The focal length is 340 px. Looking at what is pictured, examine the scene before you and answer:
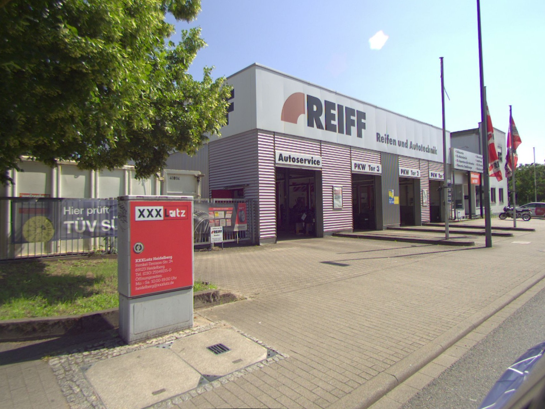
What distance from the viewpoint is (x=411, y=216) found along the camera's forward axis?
2360 centimetres

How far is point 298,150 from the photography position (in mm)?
14446

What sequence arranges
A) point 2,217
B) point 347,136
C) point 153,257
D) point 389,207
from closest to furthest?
1. point 2,217
2. point 153,257
3. point 347,136
4. point 389,207

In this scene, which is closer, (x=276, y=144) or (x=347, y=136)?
(x=276, y=144)

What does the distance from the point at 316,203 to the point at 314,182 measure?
37.4 inches

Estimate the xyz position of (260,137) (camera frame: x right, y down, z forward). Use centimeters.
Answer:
(-46, -247, 1294)

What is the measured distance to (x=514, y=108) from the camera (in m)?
20.0

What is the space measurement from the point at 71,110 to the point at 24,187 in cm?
593

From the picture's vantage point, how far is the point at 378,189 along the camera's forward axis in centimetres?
1956

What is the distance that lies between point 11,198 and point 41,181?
907 millimetres

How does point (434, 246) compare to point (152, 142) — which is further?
point (434, 246)

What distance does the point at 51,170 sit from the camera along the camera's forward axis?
842 cm

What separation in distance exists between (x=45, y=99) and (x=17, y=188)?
5773 millimetres

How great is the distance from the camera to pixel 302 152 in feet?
47.9

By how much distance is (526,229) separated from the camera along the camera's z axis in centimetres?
1902

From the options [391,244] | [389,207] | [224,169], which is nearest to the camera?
[391,244]

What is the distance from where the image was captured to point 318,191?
51.5 ft

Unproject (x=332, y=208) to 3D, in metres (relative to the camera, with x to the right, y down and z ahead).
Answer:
(2.80, 0.17, 16.00)

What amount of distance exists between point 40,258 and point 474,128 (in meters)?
37.0

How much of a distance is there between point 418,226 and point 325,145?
24.1 ft

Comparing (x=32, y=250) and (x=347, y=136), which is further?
(x=347, y=136)

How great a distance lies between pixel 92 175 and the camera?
30.0 feet

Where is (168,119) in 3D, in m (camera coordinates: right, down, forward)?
(-1.83, -1.43, 5.82)
